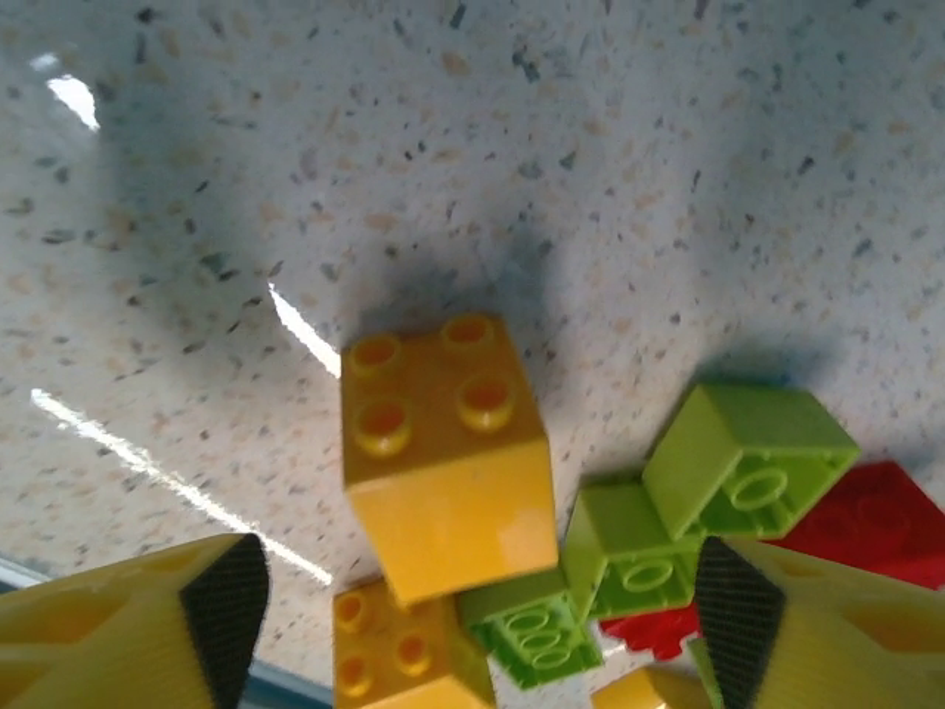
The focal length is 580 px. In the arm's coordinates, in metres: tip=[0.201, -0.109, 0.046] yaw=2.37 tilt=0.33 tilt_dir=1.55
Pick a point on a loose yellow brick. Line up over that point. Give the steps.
Loose yellow brick: at (443, 458)
Where the gripper would land: (473, 534)
Offset right in the image ≈ -0.004 m
Offset up in the image ≈ 0.018 m
Image right, in the arm's axes = (cos(yaw), sin(yaw)) = (cos(2.37), sin(2.37)) = (-0.717, 0.697)
Image up, in the arm's axes = (-sin(yaw), cos(yaw)) = (-0.697, -0.717)
Move = offset right × image right + offset up × image up = -0.004 × (-0.717, 0.697) + 0.018 × (-0.697, -0.717) = (-0.010, -0.016) m
Goal = tip + move = (0.201, -0.109) + (-0.010, -0.016) = (0.191, -0.125) m
Distance to move = √((-0.010)² + (-0.016)²) = 0.019 m
Already lined up (within 0.02 m)? 0.019 < 0.02, so yes
